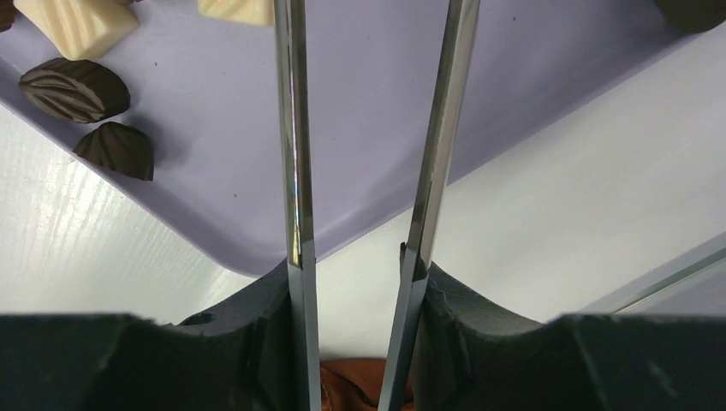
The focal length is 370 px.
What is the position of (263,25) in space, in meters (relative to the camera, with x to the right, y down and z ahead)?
(-0.033, -0.061, 0.123)

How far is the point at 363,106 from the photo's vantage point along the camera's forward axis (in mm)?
152

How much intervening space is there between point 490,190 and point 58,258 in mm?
253

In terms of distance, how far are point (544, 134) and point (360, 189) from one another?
0.083 meters

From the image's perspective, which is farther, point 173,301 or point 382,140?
point 173,301

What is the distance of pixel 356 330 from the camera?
245 millimetres

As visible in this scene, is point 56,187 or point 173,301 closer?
point 56,187

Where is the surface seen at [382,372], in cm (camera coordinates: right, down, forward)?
(1.5, 11.5, 25.6)

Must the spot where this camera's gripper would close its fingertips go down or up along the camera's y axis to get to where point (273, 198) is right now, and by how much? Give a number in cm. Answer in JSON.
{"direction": "up", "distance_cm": 2.1}

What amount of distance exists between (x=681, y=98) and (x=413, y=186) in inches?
4.30

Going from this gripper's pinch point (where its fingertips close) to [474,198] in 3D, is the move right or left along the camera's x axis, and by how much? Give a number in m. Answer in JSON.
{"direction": "right", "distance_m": 0.056}

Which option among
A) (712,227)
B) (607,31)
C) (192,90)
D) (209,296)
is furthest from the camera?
(209,296)

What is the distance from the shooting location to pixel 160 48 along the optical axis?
143mm

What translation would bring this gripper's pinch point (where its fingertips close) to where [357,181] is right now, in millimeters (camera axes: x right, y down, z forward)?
(0, -28, 23)

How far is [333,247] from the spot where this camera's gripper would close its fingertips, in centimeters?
3.8

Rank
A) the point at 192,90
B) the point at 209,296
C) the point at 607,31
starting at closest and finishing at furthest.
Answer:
the point at 607,31 → the point at 192,90 → the point at 209,296

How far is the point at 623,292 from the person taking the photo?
225mm

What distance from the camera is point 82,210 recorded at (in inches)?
7.82

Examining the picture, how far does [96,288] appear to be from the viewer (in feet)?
0.781

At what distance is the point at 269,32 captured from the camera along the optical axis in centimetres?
13.7

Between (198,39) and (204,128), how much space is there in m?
0.037

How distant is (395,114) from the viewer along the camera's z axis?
15.3 cm

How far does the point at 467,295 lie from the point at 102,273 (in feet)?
0.768

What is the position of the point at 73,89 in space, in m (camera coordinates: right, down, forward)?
(-0.110, -0.045, 0.141)

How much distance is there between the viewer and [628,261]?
0.637 ft

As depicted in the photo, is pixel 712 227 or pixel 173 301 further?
pixel 173 301

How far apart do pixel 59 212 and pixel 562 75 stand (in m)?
0.255
